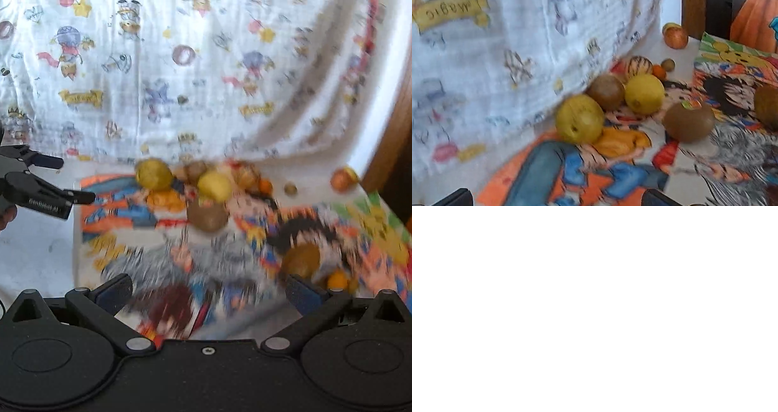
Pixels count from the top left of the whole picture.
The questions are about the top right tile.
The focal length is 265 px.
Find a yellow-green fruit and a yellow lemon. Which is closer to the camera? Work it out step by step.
Yellow-green fruit: at (579, 119), depth ≈ 26.2 cm
Yellow lemon: at (644, 94), depth ≈ 31.8 cm
Compare the depths: 26.2 < 31.8
Answer: yellow-green fruit
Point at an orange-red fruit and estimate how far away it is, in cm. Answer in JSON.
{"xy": [675, 36], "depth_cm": 59.9}
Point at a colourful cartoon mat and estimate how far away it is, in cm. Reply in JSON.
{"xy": [591, 186], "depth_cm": 22.9}
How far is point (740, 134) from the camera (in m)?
0.28
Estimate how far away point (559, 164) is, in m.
0.26
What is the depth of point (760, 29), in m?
0.70
